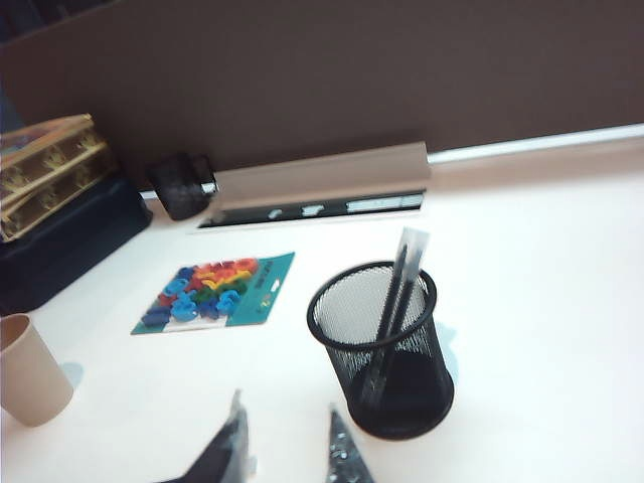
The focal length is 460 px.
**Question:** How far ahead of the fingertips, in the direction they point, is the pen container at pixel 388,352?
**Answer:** Approx. 14.4 centimeters.

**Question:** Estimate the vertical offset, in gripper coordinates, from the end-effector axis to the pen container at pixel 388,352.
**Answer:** Down: 12.6 centimeters.

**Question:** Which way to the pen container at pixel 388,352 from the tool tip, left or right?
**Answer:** Right.

